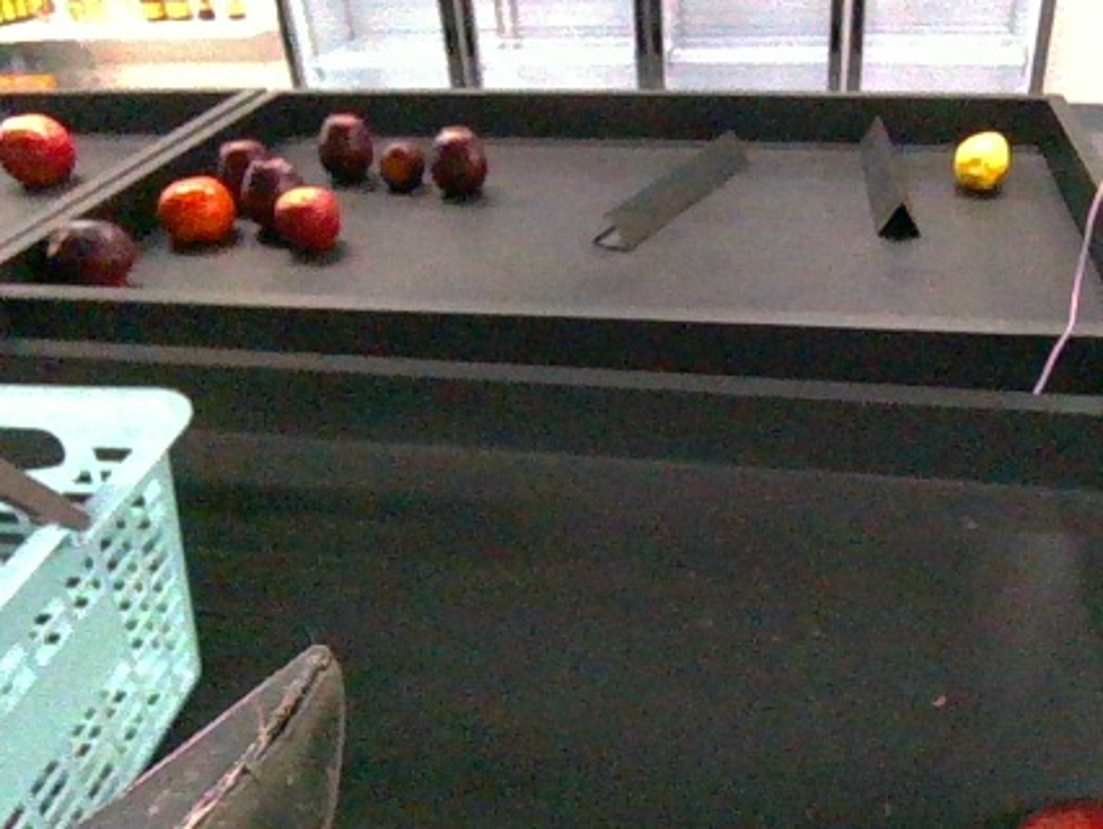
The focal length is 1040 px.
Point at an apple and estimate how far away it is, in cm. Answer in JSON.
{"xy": [34, 143], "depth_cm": 142.2}
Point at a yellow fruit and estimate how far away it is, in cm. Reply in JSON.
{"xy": [982, 156], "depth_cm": 130.3}
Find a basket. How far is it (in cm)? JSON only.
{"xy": [27, 682], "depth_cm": 45.8}
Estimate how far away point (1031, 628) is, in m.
0.67
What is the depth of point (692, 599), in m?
0.70
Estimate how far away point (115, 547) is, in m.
0.49
